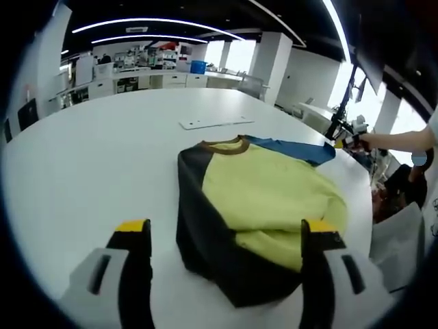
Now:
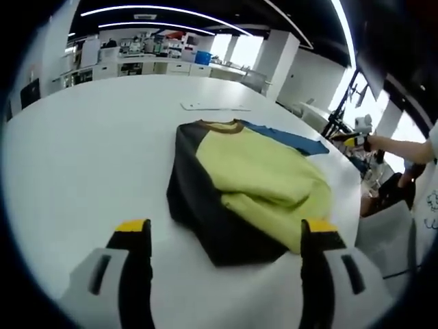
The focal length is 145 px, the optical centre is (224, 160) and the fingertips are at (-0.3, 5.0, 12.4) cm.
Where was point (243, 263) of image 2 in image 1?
[262, 302]
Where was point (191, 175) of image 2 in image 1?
[199, 215]
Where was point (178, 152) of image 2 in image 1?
[183, 187]
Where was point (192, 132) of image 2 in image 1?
[195, 159]
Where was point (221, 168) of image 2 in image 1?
[231, 201]
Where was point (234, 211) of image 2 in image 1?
[251, 250]
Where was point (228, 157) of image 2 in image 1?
[237, 185]
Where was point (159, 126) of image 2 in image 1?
[160, 150]
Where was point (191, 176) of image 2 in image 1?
[200, 216]
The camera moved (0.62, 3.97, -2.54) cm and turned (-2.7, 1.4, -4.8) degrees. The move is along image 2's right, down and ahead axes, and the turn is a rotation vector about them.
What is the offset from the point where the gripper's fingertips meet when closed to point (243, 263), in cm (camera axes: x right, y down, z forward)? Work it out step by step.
In image 1: (262, 302)
Lens distortion: too large to triangulate
Depth: about 14.3 cm
Right of the camera: about 2.3 cm
Down from the camera: about 12.6 cm
From the fingertips = (right, down, depth) - fingertips = (2.3, 12.6, 14.3) - (-0.3, 5.0, 12.4) = (2.6, 7.6, 1.9) cm
Between the fingers? no
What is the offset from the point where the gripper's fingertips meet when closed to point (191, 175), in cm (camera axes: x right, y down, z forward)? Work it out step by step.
In image 1: (199, 215)
Lens distortion: too large to triangulate
Depth: about 20.5 cm
Right of the camera: about -4.8 cm
Down from the camera: about 2.3 cm
From the fingertips = (right, down, depth) - fingertips = (-4.8, 2.3, 20.5) - (-0.3, 5.0, 12.4) = (-4.5, -2.7, 8.1) cm
Between the fingers? no
